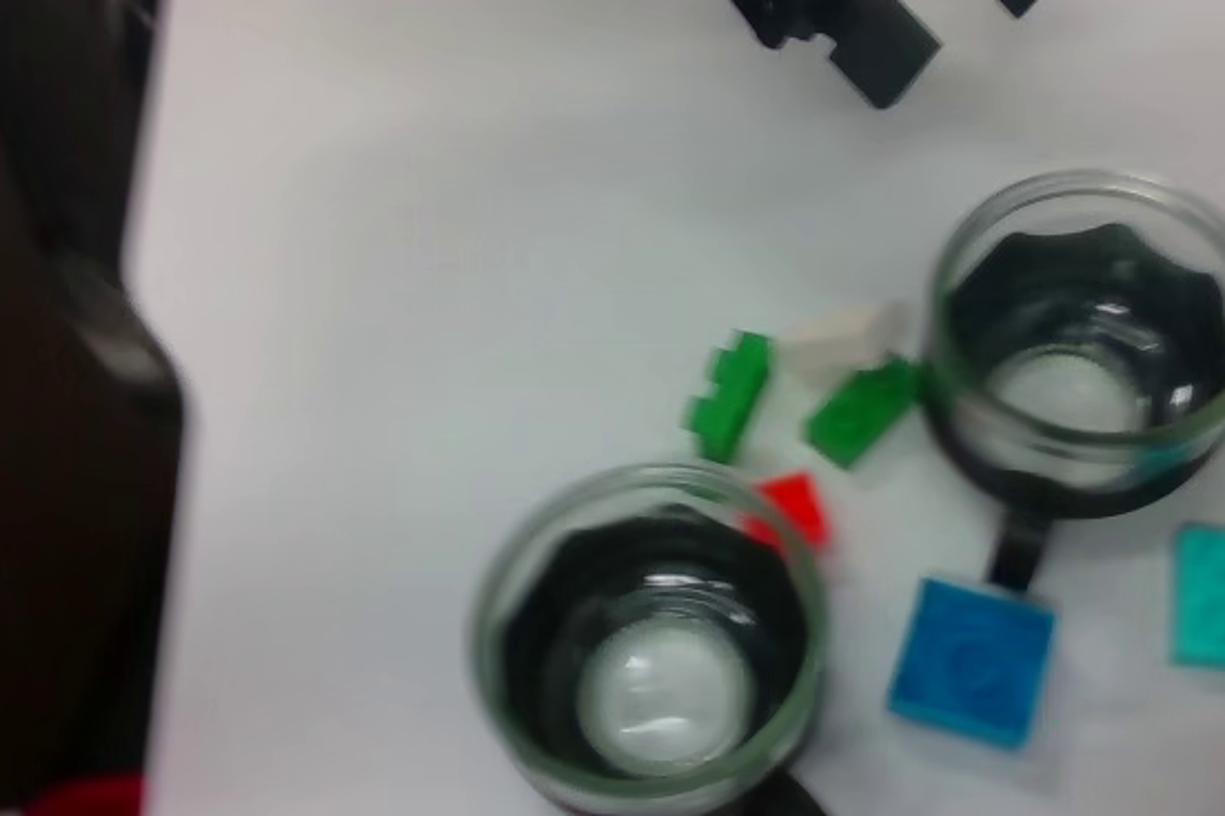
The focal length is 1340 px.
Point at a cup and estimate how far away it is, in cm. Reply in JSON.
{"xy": [651, 637], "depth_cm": 33.1}
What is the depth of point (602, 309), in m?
0.382
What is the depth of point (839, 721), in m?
0.319
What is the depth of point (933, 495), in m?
0.345
